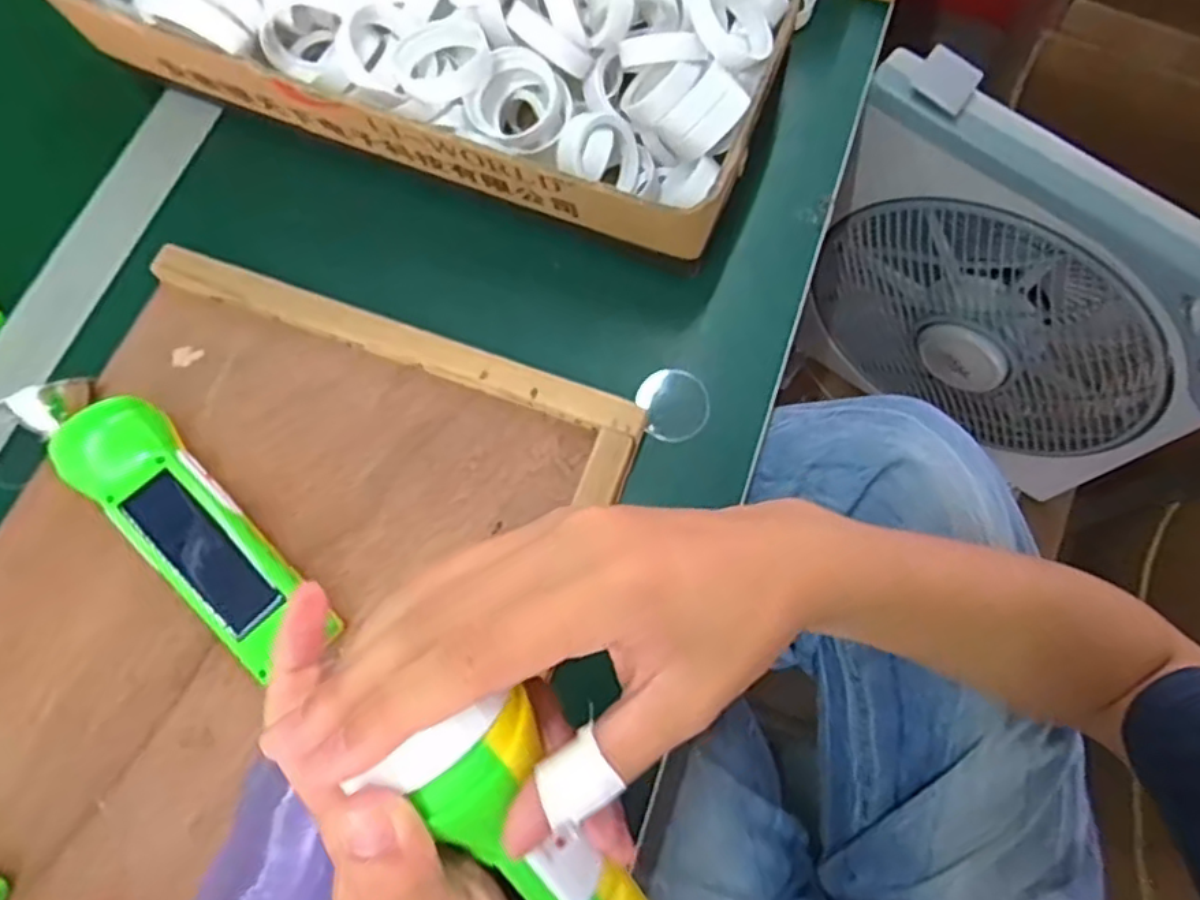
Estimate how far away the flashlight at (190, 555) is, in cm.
40.4
